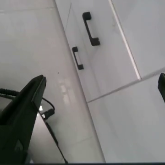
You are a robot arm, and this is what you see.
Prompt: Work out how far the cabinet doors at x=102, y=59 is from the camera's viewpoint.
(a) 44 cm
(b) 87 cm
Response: (a) 44 cm

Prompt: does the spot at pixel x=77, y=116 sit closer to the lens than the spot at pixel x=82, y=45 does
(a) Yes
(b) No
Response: (b) No

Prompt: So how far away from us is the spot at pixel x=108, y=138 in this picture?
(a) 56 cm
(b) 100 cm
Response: (a) 56 cm

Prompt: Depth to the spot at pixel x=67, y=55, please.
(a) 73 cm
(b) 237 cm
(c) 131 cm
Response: (a) 73 cm

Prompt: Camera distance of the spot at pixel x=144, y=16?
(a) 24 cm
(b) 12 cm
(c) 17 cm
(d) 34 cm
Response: (a) 24 cm

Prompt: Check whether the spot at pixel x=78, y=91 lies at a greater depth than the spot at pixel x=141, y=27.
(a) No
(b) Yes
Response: (b) Yes

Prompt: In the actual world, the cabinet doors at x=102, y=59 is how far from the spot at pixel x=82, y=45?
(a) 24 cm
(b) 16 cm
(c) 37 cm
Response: (b) 16 cm

